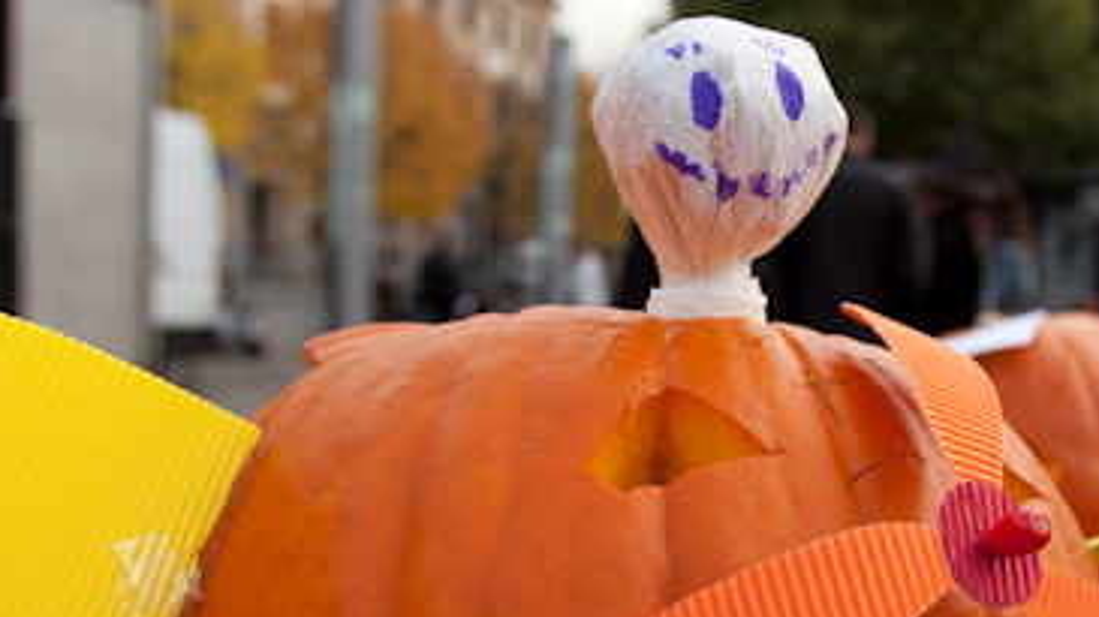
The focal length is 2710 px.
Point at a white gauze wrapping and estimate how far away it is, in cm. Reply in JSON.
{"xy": [718, 155], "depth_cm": 84.5}
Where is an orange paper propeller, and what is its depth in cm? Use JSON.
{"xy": [871, 603], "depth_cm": 78.5}
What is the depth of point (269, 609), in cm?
83.2
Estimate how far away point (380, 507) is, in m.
0.84
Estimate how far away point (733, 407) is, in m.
0.85
